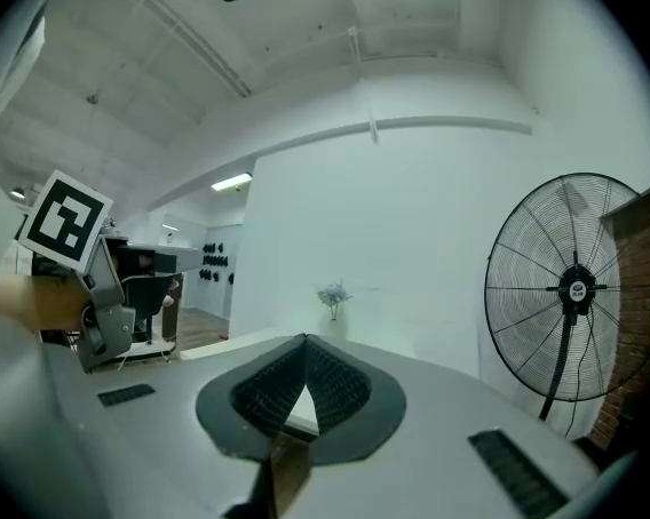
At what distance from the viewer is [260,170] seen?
49.79 inches

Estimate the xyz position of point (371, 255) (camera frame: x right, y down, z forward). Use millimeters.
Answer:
(246, -20, 907)

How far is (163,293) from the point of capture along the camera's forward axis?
0.146 meters

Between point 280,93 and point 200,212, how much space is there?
3832mm

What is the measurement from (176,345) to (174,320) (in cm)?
58.7

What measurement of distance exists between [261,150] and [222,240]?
3295 millimetres

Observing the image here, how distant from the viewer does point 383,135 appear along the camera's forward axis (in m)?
0.957

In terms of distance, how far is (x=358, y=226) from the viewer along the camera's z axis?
948 mm

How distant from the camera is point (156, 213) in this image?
2809 millimetres

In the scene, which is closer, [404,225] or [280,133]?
[404,225]

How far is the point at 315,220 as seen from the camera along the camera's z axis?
103.9 centimetres

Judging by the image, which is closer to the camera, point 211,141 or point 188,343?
point 211,141

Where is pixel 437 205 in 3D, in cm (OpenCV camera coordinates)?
(60.3, -28.2, 81.9)

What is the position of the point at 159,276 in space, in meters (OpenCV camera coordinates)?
(-0.164, 0.018, 0.129)

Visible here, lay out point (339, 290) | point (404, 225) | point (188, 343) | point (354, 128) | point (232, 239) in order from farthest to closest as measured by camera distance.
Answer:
point (232, 239) → point (188, 343) → point (354, 128) → point (404, 225) → point (339, 290)

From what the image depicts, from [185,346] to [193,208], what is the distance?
11.252 ft

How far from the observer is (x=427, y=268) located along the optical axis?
2.644 feet

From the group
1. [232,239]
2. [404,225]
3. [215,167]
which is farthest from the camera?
[232,239]

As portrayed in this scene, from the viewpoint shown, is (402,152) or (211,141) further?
(211,141)

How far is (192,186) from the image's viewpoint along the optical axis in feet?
5.718

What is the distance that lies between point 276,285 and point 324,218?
51.4cm

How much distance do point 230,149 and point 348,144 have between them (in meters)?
1.203

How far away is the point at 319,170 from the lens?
1.075 meters
